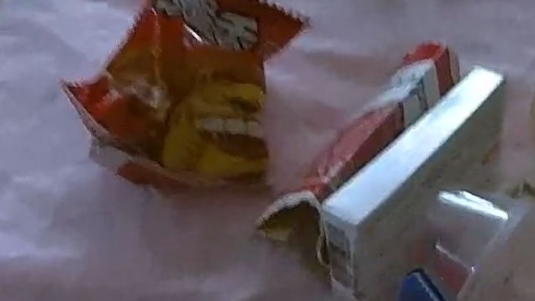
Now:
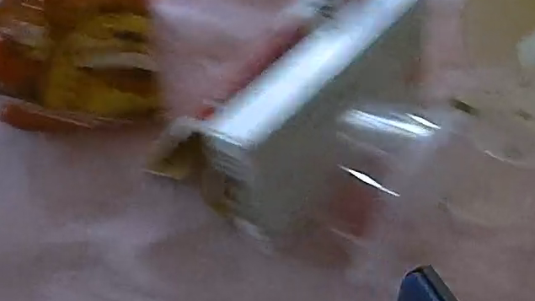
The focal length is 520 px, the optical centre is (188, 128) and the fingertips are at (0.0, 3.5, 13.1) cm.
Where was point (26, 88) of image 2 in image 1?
[145, 146]
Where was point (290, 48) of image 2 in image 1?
[384, 128]
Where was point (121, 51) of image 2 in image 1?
[235, 117]
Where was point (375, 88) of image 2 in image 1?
[457, 172]
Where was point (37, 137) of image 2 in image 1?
[148, 191]
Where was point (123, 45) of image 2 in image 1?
[237, 113]
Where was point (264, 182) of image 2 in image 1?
[361, 252]
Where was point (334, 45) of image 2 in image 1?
[423, 131]
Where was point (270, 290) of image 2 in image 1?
out of view
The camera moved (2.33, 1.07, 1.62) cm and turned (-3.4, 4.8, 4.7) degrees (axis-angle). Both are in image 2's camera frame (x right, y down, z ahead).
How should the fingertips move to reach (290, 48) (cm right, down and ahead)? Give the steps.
Match in image 1: (384, 128)
Lens distortion: too large to triangulate
Depth ~ 16.3 cm
Right of the camera = (x - centre x) * depth / focal length = (290 - 188) * 16.3 / 520 = 3.2 cm
Down from the camera = (y - centre y) * depth / focal length = (48 - 128) * 16.3 / 520 = -2.5 cm
Offset = (right, down, depth) - fingertips = (3.2, -2.5, 16.3) - (0.0, 3.5, 13.1) = (3.2, -6.0, 3.2) cm
Between the fingers? no
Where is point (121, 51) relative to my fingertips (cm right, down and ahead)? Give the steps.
Match in image 1: (235, 117)
Lens distortion: small
With the camera's turn undone = (235, 117) rotated by (3.4, -4.8, -4.7) degrees = (189, 84)
Shift in x = 189 - 121 = 68 px
Pixels from centre = 189 - 188 = 1 px
Depth = (focal length * move right - pixels from centre * move ahead) / shift = (520 * 2.33 - 1 * 1.62) / 68 = (1211.6 - 1.62) / 68 = 1209.98 / 68 = 17.8 cm
Right of the camera = (x - centre x) * depth / focal length = (121 - 188) * 17.8 / 520 = -2.3 cm
Down from the camera = (y - centre y) * depth / focal length = (51 - 128) * 17.8 / 520 = -2.6 cm
Offset = (right, down, depth) - fingertips = (-2.3, -2.6, 17.8) - (0.0, 3.5, 13.1) = (-2.3, -6.1, 4.7) cm
Between the fingers? no
